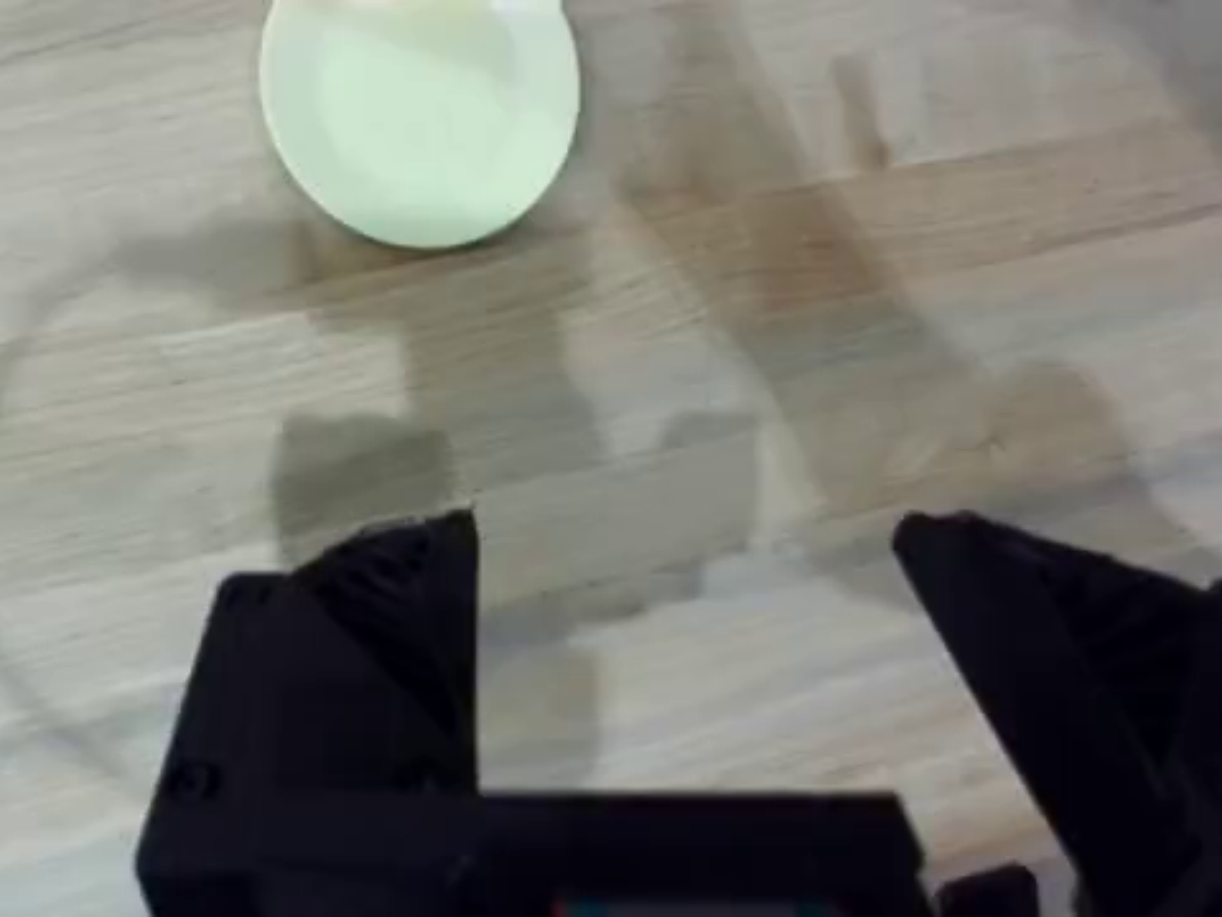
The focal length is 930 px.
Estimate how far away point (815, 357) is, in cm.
37.8
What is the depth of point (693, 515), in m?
0.380
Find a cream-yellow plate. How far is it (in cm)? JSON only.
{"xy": [421, 90], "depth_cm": 33.6}
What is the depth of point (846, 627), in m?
0.398
